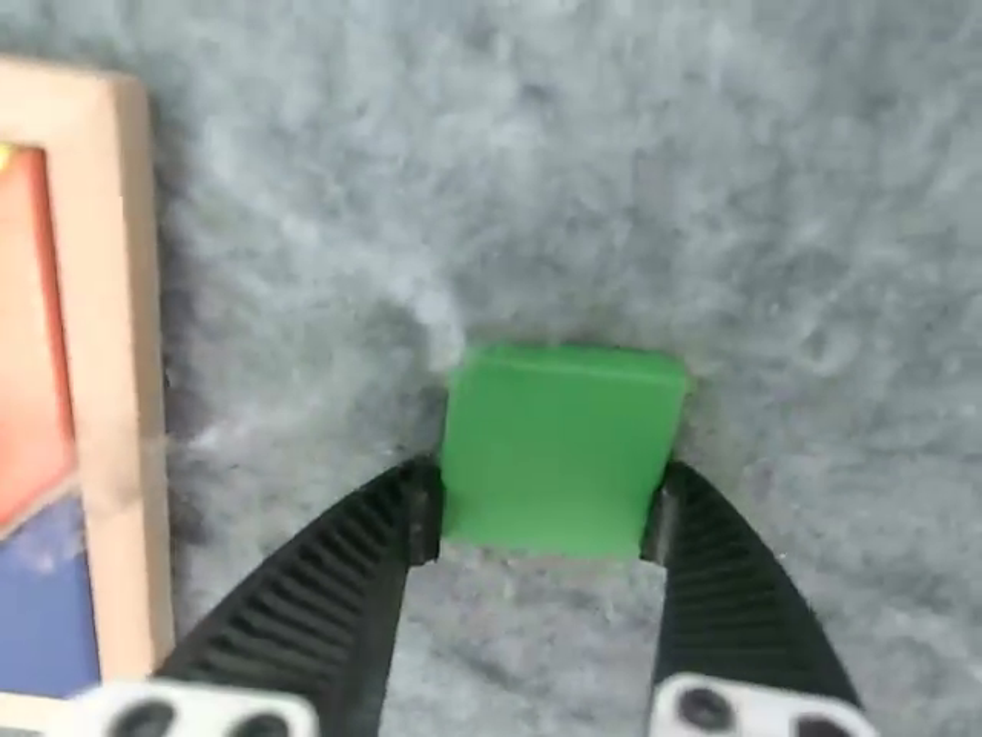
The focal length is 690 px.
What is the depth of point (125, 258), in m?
0.10
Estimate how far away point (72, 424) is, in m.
0.11
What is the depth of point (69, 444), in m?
0.11
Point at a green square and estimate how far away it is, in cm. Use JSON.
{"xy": [565, 438], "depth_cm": 10.7}
